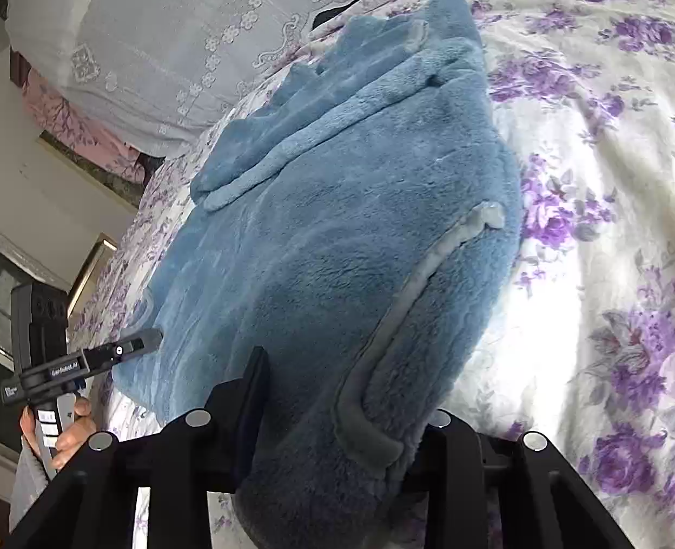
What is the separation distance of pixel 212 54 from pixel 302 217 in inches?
29.53

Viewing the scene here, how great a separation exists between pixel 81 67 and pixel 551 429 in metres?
1.284

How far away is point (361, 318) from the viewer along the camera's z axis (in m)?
0.110

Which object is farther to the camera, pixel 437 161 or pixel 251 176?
pixel 251 176

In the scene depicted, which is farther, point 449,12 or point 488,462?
point 449,12

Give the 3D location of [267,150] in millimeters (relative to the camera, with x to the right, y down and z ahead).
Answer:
(-63, -114, 287)

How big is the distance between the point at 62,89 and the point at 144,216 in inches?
25.19

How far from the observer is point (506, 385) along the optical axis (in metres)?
0.093

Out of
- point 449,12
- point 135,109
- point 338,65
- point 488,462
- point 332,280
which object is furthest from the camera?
point 135,109

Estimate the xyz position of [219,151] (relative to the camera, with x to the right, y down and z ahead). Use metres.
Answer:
(-0.149, -0.158, 0.386)

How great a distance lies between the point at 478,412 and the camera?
94 mm

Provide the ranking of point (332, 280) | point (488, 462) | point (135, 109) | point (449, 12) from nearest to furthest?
point (488, 462) < point (332, 280) < point (449, 12) < point (135, 109)

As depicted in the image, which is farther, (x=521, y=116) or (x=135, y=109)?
(x=135, y=109)

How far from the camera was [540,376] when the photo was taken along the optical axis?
0.087m

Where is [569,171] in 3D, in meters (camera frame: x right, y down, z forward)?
(0.096, -0.041, 0.108)

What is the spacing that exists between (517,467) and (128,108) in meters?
1.229

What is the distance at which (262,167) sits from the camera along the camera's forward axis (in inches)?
10.78

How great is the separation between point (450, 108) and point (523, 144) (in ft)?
0.141

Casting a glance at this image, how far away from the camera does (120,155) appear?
1.293 m

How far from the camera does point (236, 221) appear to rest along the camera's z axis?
27.3 cm

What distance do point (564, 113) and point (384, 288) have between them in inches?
4.92

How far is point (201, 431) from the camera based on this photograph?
7.2cm

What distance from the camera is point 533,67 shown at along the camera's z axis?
0.144 m
